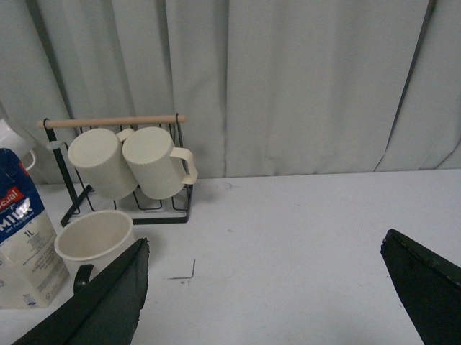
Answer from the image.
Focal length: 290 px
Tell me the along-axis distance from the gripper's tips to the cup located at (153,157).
~29.2 cm.
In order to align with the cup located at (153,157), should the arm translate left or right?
Left.
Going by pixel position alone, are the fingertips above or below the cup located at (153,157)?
Below.
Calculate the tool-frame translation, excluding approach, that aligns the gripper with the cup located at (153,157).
Left by 12.0 cm / down by 11.3 cm.
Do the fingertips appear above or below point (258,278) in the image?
Above.
